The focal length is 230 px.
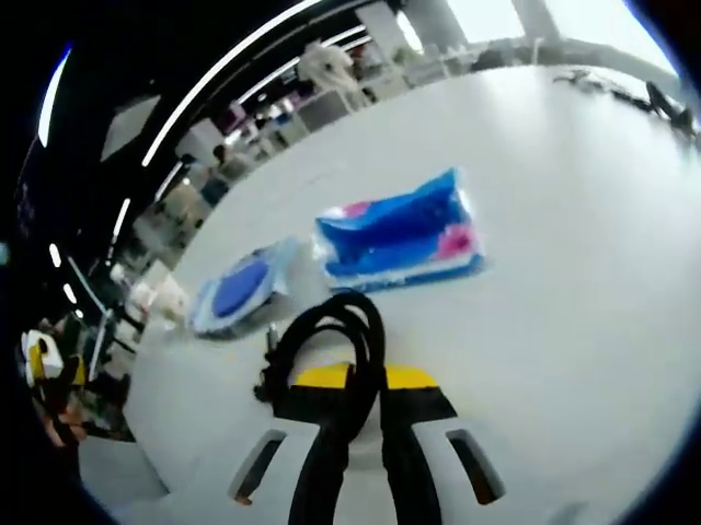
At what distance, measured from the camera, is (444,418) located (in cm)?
6.2

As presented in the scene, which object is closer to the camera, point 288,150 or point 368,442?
point 368,442

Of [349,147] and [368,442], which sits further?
[349,147]

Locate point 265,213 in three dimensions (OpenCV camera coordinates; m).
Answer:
(-0.198, -0.098, 0.438)

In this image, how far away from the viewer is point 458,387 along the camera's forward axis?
0.106 m

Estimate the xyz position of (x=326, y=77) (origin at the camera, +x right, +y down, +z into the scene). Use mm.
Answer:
(-369, -1900, 1811)

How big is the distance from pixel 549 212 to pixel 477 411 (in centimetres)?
15.9

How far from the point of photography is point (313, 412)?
6.7 centimetres

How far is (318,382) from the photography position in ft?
0.284

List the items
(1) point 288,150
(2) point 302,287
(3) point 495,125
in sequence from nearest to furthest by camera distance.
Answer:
(2) point 302,287 < (3) point 495,125 < (1) point 288,150

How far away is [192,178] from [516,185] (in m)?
4.014

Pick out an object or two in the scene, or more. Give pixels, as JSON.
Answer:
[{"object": "wide white table", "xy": [592, 252]}]

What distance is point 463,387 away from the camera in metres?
0.105

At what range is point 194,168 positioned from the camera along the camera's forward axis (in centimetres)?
266.4

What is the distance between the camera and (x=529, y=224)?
147 millimetres

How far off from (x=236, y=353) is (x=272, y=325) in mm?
58

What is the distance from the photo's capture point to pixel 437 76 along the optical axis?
209.2cm

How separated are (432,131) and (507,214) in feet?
0.830
